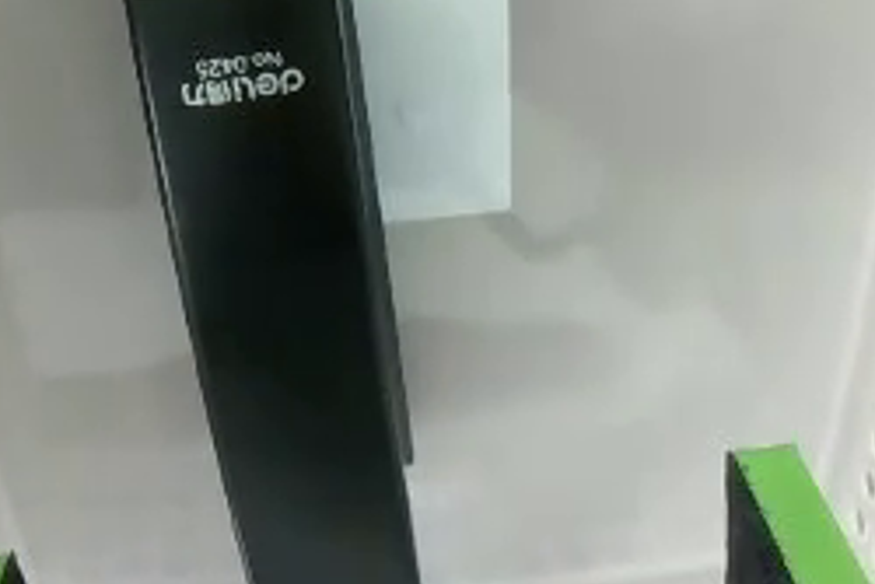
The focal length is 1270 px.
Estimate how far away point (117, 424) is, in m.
0.244
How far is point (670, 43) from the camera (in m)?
0.211
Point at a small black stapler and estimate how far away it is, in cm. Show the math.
Position in the image: (274, 260)
Endpoints: (179, 282), (386, 253)
Size in the image = √((386 − 179)² + (282 − 253)²) = 209 px
True size ≈ 2.9 cm
Distance = focal length × true size / size in the image = 1270 × 2.9 / 209 = 17.6 cm
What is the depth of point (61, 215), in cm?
21.9
